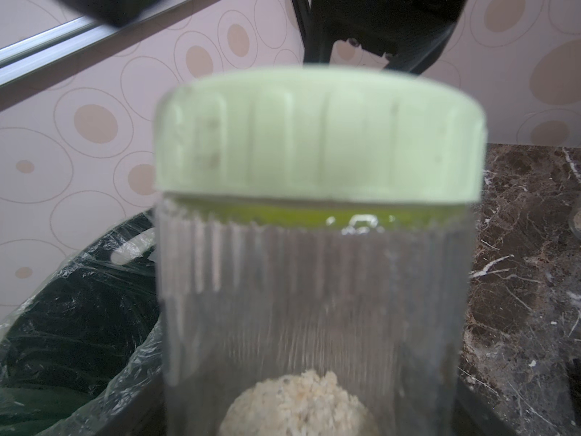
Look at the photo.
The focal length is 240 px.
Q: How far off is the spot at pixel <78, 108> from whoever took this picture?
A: Roughly 41.6 cm
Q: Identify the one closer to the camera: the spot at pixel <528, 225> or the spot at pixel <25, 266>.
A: The spot at pixel <528, 225>
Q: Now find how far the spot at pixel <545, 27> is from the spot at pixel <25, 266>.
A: Roughly 94.8 cm
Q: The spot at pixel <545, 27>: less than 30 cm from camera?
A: No
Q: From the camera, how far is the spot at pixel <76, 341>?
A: Roughly 26.6 cm
